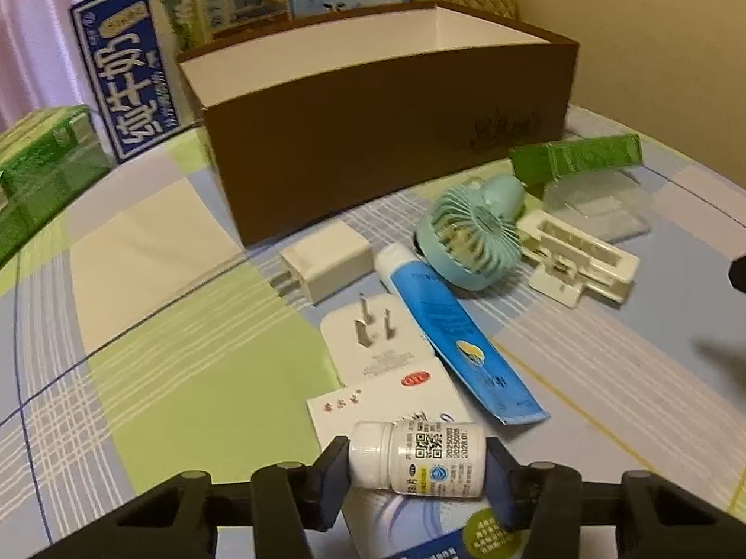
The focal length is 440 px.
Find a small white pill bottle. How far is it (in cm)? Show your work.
Location: (417, 458)
Opposite edges: (415, 495), (419, 420)
Apparent span = √((419 − 415)² + (495 − 420)²) = 75 px
Real span ≈ 2.6 cm
Depth = focal length × real span / apparent span = 440 × 2.6 / 75 = 15.3 cm
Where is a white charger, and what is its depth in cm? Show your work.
Location: (327, 258)
Opposite edges: (295, 280), (365, 238)
Apparent span = √((365 − 295)² + (280 − 238)²) = 82 px
Real span ≈ 5.3 cm
Depth = focal length × real span / apparent span = 440 × 5.3 / 82 = 28.4 cm
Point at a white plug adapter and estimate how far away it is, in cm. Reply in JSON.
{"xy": [369, 341], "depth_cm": 22.4}
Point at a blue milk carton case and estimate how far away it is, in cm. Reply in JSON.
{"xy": [127, 81], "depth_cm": 36.6}
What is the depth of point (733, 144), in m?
0.70
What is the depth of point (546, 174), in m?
0.32
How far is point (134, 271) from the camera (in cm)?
30.7
